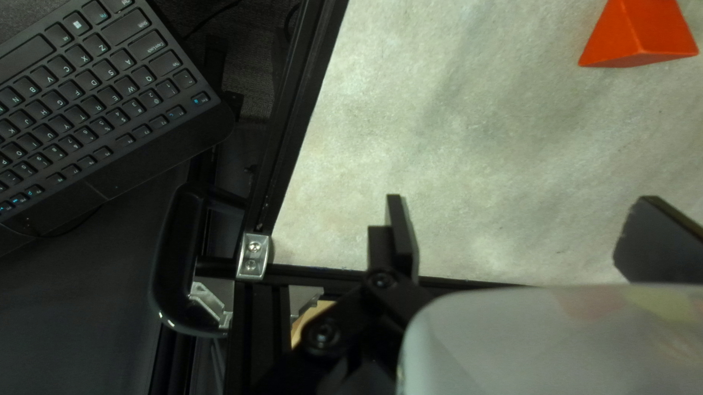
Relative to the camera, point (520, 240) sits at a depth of 13.7 inches.
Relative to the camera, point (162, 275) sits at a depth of 12.0 inches.
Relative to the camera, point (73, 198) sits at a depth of 16.8 inches.
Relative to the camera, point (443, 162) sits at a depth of 10.7 inches.
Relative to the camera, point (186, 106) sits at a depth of 14.7 inches.
